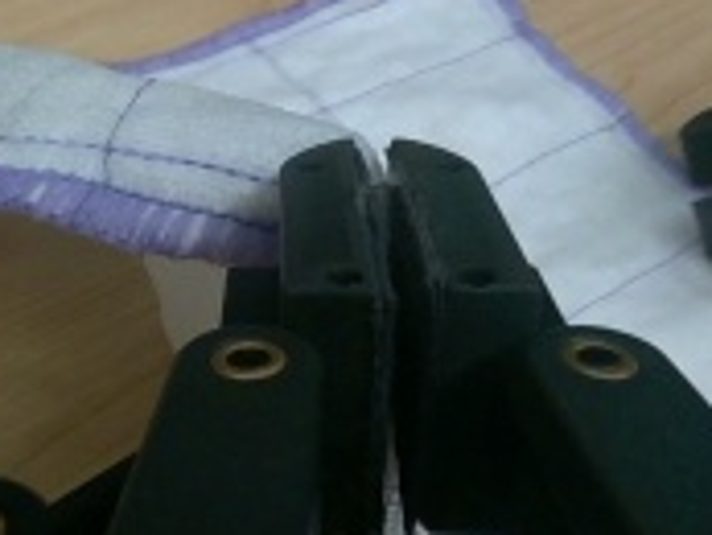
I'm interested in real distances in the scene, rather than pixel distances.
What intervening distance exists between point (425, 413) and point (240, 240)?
45 millimetres

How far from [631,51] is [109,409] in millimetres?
232

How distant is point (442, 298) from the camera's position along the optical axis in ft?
0.26

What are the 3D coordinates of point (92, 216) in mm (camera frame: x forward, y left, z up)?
(118, 36, 7)

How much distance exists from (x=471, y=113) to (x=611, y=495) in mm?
229

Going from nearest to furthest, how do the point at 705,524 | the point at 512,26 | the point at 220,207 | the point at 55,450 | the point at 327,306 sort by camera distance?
the point at 705,524, the point at 327,306, the point at 220,207, the point at 55,450, the point at 512,26

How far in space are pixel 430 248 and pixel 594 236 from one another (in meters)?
0.19

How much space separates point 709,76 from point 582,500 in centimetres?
30.2

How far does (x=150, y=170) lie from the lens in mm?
124

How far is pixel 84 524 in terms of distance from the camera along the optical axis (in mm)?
65

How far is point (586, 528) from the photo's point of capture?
0.206ft

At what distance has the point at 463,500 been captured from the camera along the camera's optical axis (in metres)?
0.09

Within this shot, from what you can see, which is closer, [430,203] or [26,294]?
[430,203]

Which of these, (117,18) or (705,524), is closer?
(705,524)

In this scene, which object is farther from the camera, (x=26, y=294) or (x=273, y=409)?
(x=26, y=294)

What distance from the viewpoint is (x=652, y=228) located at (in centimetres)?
27.1

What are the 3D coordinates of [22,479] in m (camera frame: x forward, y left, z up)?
(0.176, 0.066, -0.042)

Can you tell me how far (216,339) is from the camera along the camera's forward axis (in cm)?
7.5

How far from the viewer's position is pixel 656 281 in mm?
257

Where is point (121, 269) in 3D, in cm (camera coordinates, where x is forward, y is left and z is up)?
(21.1, 5.6, 0.0)

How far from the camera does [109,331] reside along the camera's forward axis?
201 mm

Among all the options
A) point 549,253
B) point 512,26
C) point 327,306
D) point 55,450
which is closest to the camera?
point 327,306
